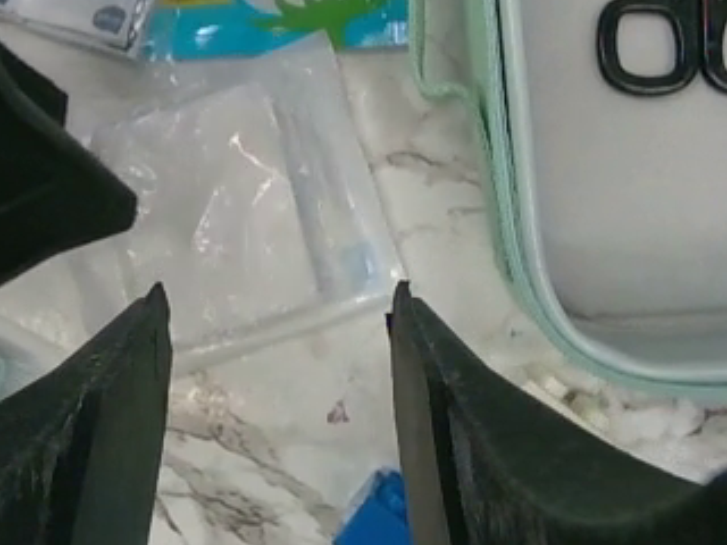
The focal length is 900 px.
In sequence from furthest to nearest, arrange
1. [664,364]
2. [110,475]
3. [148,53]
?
[148,53], [664,364], [110,475]

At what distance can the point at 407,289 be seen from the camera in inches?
11.00

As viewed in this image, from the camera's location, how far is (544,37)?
287 mm

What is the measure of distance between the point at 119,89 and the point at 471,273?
0.452 ft

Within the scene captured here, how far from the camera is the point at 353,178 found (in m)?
0.302

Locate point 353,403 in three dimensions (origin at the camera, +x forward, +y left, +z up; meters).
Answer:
(0.305, 0.004, -0.043)

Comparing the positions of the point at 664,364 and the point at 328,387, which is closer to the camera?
the point at 664,364

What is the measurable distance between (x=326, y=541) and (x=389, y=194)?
11.9 cm

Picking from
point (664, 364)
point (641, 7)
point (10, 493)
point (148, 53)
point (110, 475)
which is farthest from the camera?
point (148, 53)

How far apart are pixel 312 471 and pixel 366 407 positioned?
0.029m

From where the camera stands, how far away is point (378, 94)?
0.300 m

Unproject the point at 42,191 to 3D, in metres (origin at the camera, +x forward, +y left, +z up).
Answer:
(0.220, 0.081, 0.020)

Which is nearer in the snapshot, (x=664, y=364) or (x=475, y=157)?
(x=664, y=364)

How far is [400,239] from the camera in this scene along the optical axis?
302mm

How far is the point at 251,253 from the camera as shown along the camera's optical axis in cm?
30.6

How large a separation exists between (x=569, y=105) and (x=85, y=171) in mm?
153

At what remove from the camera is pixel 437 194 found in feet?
0.984

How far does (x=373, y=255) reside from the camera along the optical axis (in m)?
0.303

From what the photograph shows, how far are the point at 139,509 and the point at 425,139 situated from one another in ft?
0.648

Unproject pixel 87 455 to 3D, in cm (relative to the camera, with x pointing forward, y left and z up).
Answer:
(9.7, 3.0, -2.0)

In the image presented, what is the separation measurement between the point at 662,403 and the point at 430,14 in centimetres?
14.8

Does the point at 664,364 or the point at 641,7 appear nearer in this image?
the point at 664,364

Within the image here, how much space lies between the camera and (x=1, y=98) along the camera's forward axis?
0.191m
